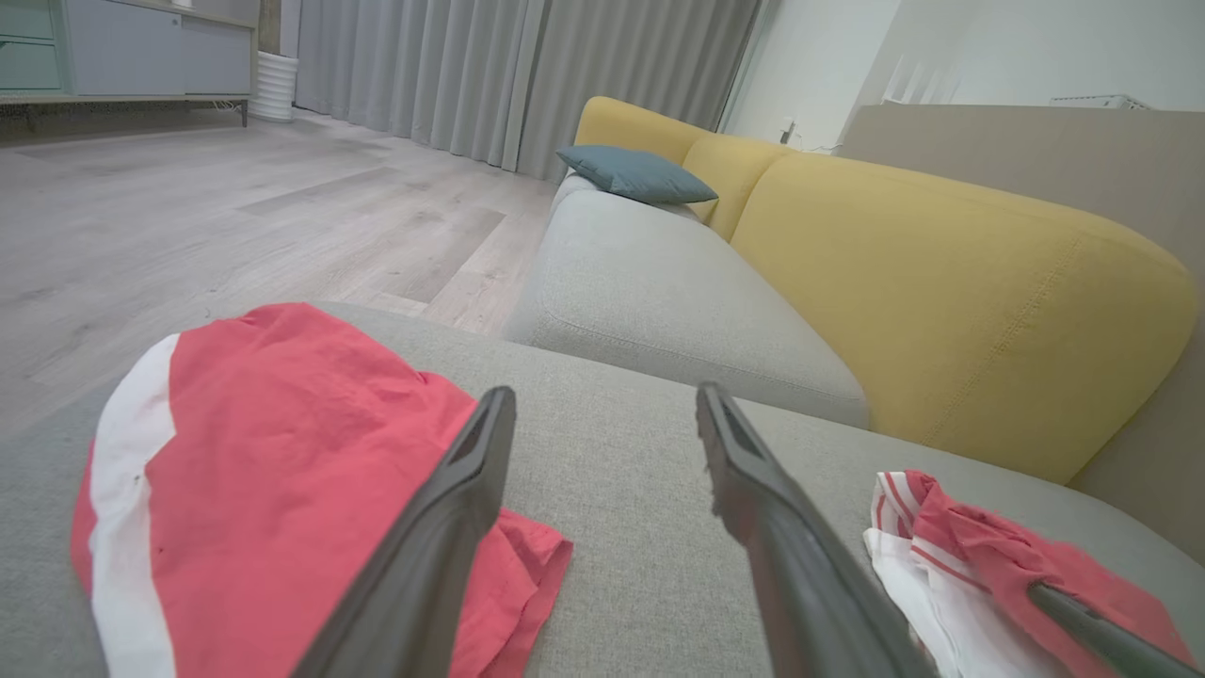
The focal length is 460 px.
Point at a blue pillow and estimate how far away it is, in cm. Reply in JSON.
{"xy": [634, 175], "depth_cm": 161.5}
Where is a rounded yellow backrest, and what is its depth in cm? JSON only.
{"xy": [1002, 309], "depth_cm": 58.8}
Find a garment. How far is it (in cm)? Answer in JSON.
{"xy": [278, 429], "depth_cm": 21.7}
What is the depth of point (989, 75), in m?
1.334
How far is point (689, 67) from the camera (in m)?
3.220
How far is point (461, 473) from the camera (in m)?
0.080
